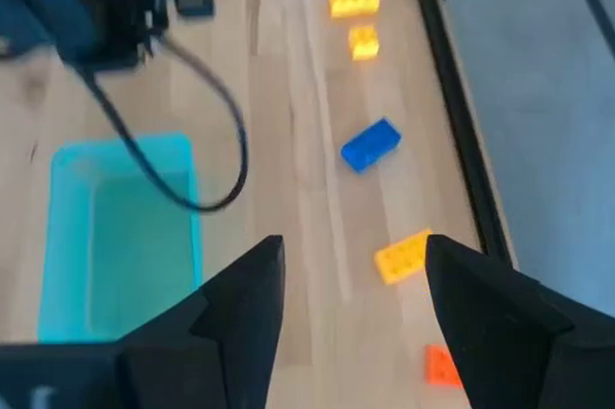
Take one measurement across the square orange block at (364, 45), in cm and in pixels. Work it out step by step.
Actual size: about 4.1 cm
Opposite edges: (362, 27), (366, 59)
Size in pixels = sqrt((366 - 362)^2 + (59 - 27)^2) = 32 px
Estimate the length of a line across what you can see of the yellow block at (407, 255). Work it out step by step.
Actual size: about 3.5 cm
Opposite edges: (400, 240), (415, 272)
Size in pixels = sqrt((415 - 400)^2 + (272 - 240)^2) = 35 px
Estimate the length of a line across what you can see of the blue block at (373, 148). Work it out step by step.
Actual size: about 3.4 cm
Opposite edges: (362, 133), (380, 157)
Size in pixels = sqrt((380 - 362)^2 + (157 - 133)^2) = 30 px
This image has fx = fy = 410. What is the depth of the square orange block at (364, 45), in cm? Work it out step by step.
Depth = focal length * actual size / size in pixels = 410 * 4.1 / 32 = 52.5 cm
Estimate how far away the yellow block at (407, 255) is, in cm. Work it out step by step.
Depth = focal length * actual size / size in pixels = 410 * 3.5 / 35 = 41.0 cm
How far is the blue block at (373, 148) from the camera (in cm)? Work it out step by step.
Depth = focal length * actual size / size in pixels = 410 * 3.4 / 30 = 46.5 cm
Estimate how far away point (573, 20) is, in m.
1.672
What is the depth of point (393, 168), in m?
0.468
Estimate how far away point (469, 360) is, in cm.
8.6
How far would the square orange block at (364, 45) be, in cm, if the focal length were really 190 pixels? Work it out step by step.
Depth = focal length * actual size / size in pixels = 190 * 4.1 / 32 = 24.3 cm
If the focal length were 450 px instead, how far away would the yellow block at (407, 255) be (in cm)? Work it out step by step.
Depth = focal length * actual size / size in pixels = 450 * 3.5 / 35 = 45.0 cm
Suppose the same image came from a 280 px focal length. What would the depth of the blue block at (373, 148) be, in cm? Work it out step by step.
Depth = focal length * actual size / size in pixels = 280 * 3.4 / 30 = 31.7 cm
